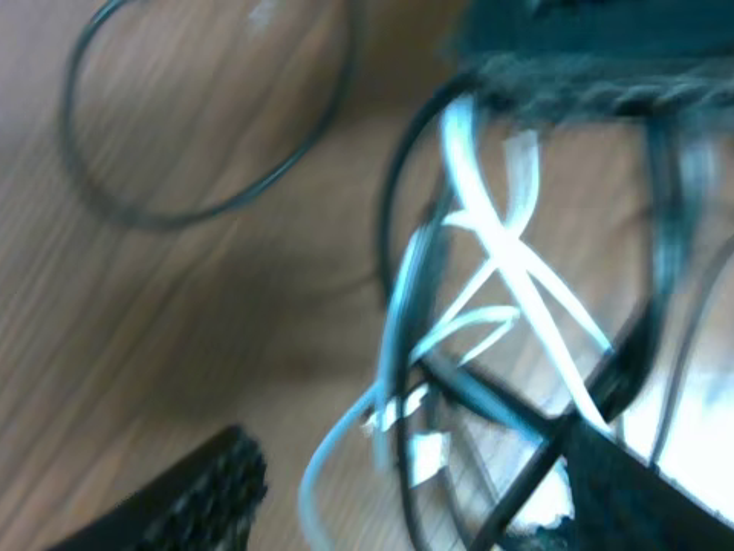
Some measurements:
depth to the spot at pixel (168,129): 27cm
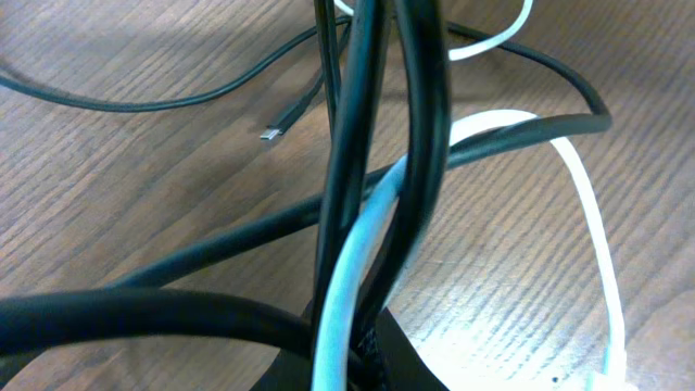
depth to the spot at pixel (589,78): 19cm
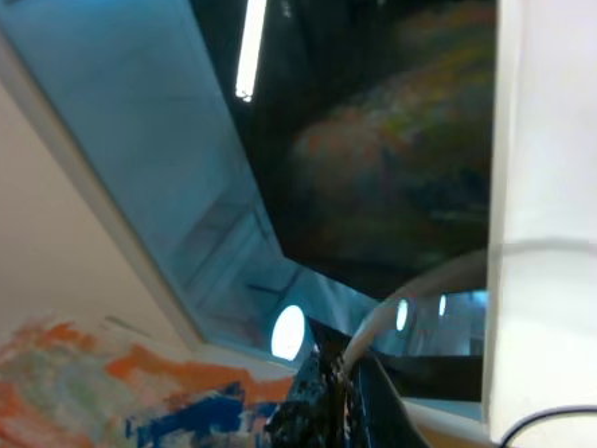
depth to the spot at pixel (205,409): 134cm
